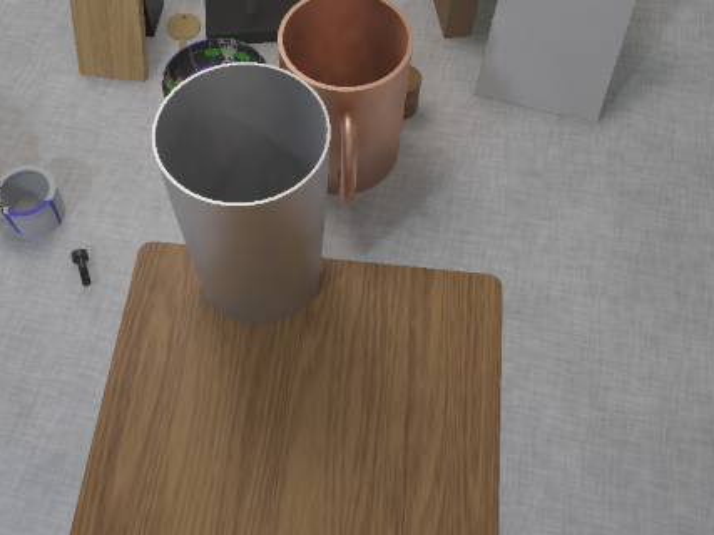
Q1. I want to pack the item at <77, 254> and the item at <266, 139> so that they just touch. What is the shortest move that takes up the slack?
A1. 7 centimetres

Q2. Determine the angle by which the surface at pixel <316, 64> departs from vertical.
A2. 0°

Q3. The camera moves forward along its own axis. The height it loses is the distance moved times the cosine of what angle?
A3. 29°

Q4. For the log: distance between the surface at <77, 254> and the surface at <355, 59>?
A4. 24 centimetres

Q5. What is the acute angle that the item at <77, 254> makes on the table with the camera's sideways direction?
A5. 69°

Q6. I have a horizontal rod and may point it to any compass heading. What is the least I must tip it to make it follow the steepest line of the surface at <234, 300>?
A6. 87°

